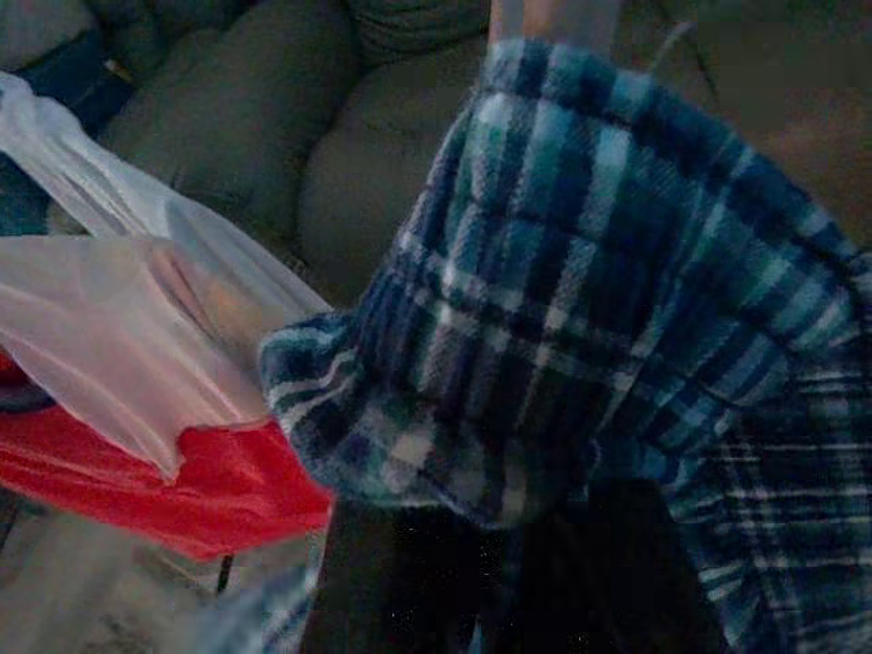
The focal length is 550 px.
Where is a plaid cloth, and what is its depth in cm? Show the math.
Pixel: (574, 300)
Edge pixels: (566, 500), (718, 121)
Size in pixels = sqrt((718 - 566)^2 + (500 - 121)^2) = 408 px
Actual size: about 4.8 cm
Depth = focal length * actual size / size in pixels = 550 * 4.8 / 408 = 6.5 cm
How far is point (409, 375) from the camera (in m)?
0.07
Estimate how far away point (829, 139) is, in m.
0.58
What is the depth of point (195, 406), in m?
0.41
